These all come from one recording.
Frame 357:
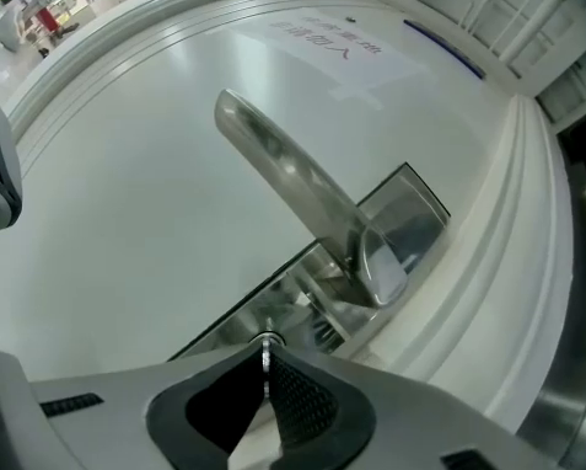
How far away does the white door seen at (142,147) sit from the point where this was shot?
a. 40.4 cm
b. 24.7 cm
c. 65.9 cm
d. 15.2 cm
d.
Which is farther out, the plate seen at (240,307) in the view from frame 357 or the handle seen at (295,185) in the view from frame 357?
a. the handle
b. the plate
b.
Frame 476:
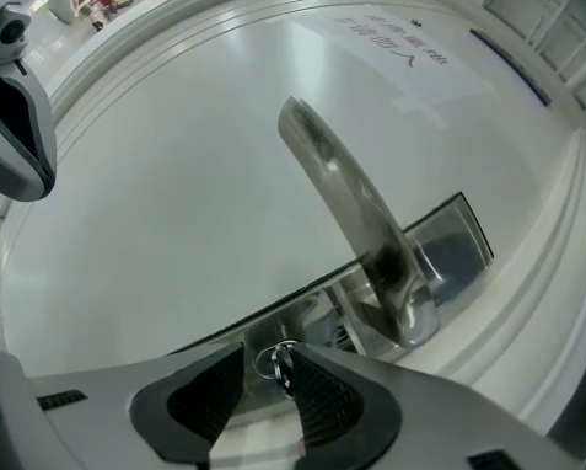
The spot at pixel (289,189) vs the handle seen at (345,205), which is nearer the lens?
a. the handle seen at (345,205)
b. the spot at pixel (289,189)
a.
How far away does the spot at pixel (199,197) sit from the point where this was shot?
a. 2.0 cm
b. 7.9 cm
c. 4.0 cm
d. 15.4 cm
d.
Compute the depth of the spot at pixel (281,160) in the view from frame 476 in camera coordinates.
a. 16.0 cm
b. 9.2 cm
a.
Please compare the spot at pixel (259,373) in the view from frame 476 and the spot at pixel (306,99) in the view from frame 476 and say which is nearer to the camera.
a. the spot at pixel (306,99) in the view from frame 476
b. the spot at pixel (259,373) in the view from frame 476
b.
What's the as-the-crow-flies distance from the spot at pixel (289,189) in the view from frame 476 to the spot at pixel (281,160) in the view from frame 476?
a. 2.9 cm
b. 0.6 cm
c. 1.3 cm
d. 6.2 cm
a.
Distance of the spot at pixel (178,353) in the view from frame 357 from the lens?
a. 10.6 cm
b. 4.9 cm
a.
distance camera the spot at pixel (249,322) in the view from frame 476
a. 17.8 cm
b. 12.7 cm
b.
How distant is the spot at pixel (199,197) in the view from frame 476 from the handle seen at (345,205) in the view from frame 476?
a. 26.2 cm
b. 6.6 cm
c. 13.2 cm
c.
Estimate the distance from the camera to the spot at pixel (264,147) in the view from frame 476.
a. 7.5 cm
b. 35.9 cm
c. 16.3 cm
c.
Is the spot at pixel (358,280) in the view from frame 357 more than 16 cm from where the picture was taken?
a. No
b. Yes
a.
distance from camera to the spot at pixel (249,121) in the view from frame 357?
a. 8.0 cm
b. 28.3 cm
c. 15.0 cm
a.
